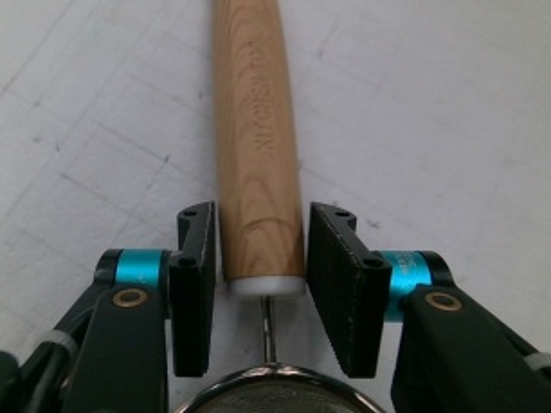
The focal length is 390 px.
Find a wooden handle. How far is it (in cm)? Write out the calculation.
Location: (258, 170)
Edges: (216, 142), (293, 136)
Size in the image = sqrt((293 - 216)**2 + (142 - 136)**2) = 77 px
True size ~ 1.9 cm
Depth = focal length * true size / size in the image = 390 * 1.9 / 77 = 9.6 cm
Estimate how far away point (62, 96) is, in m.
0.123
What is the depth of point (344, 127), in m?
0.127
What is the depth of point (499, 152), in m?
0.129
